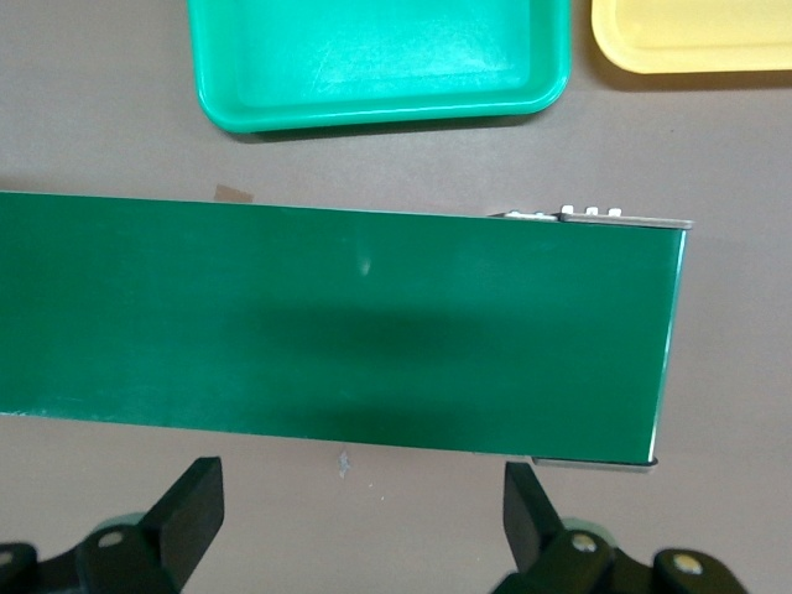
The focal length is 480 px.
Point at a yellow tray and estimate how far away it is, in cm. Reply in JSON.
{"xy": [645, 36], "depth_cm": 32.6}
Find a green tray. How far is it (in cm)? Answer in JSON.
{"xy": [309, 62], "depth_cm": 34.2}
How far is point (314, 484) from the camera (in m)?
0.39
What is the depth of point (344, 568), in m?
0.40
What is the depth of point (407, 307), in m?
0.29
